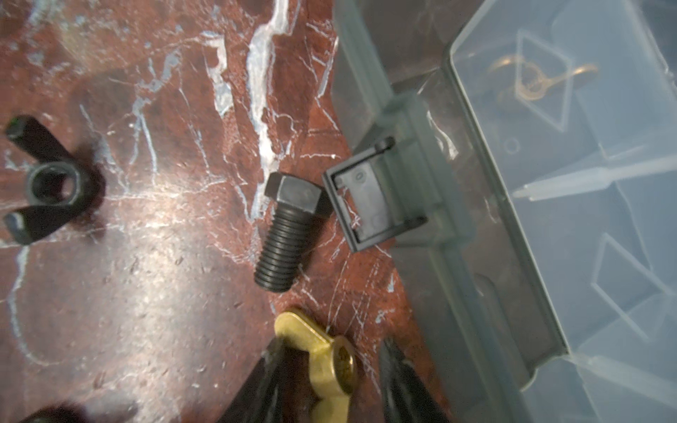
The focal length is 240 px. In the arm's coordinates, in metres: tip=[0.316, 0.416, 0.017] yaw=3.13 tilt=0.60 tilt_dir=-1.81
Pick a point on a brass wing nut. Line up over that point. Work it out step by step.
Brass wing nut: pixel (330, 369)
Spot straight below the gripper: (327, 349)
Offset right in the image ≈ 0.000 m
Offset up in the image ≈ -0.004 m
Image right, in the arm's axes = (cos(yaw), sin(yaw)) = (cos(3.13), sin(3.13)) = (-1.000, 0.012)
Image up, in the arm's axes = (-sin(yaw), cos(yaw)) = (-0.012, -1.000)
Move = offset right × image right + offset up × image up = 0.000 × (-1.000, 0.012) + (-0.004) × (-0.012, -1.000) = (0.000, 0.004) m
Target = tip + move = (0.316, 0.416) + (0.000, 0.004) = (0.316, 0.420) m
Length of the move = √(0.000² + 0.004²) = 0.004 m
Lined up before moving (within 0.02 m)? 0.004 < 0.02, so yes
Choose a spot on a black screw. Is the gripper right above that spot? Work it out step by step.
Black screw: pixel (286, 234)
Spot straight below the gripper: (327, 349)
Offset right in the image ≈ -0.015 m
Offset up in the image ≈ 0.042 m
Image right, in the arm's axes = (cos(yaw), sin(yaw)) = (cos(3.13), sin(3.13)) = (-1.000, 0.012)
Image up, in the arm's axes = (-sin(yaw), cos(yaw)) = (-0.012, -1.000)
Move = offset right × image right + offset up × image up = -0.015 × (-1.000, 0.012) + 0.042 × (-0.012, -1.000) = (0.014, -0.042) m
Target = tip + move = (0.316, 0.416) + (0.014, -0.042) = (0.330, 0.374) m
Length of the move = √(0.014² + (-0.042)²) = 0.044 m
Lined up (within 0.02 m)? 0.044 ≥ 0.02, so no
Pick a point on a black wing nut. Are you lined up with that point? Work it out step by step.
Black wing nut: pixel (51, 190)
Spot straight below the gripper: (327, 349)
Offset right in the image ≈ -0.107 m
Offset up in the image ≈ 0.059 m
Image right, in the arm's axes = (cos(yaw), sin(yaw)) = (cos(3.13), sin(3.13)) = (-1.000, 0.012)
Image up, in the arm's axes = (-sin(yaw), cos(yaw)) = (-0.012, -1.000)
Move = offset right × image right + offset up × image up = -0.107 × (-1.000, 0.012) + 0.059 × (-0.012, -1.000) = (0.106, -0.060) m
Target = tip + move = (0.316, 0.416) + (0.106, -0.060) = (0.422, 0.356) m
Length of the move = √(0.106² + (-0.060)²) = 0.122 m
Lined up (within 0.02 m)? 0.122 ≥ 0.02, so no
